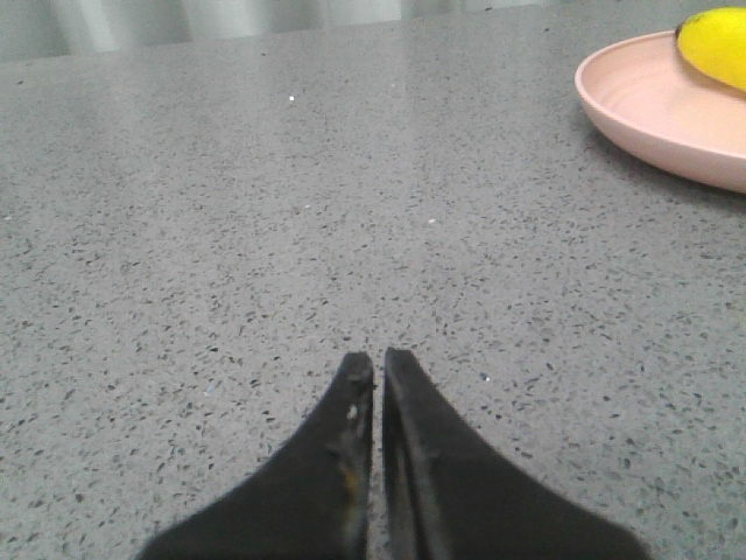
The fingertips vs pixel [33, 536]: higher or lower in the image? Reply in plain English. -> The fingertips are higher in the image.
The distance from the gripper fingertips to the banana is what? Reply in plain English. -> roughly 0.32m
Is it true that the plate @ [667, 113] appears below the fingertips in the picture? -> No.
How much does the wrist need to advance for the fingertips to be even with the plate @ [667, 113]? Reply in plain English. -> 0.23m more.
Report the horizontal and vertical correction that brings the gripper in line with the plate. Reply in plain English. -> You'd go 0.17m to the right and 0.03m up.
